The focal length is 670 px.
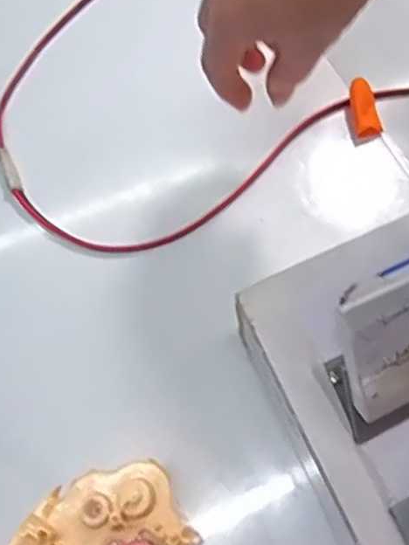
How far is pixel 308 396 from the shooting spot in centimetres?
31.4

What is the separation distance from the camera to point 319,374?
31.7cm

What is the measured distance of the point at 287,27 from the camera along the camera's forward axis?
0.30 m

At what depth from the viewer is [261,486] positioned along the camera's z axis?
0.36 m

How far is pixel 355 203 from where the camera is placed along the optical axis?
43.4cm

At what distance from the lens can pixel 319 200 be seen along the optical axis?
435mm

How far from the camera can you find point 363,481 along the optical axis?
298 mm

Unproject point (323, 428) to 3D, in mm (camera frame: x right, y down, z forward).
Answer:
(55, 69, 308)

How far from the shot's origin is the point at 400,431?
0.998 ft

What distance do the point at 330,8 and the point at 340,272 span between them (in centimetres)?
13.0

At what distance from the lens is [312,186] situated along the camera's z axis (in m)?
0.44

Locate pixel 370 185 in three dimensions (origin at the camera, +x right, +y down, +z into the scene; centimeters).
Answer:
(11.3, -5.9, 43.7)

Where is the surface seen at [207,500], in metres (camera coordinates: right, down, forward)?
(0.003, 0.116, 0.368)

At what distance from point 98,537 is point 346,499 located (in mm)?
118
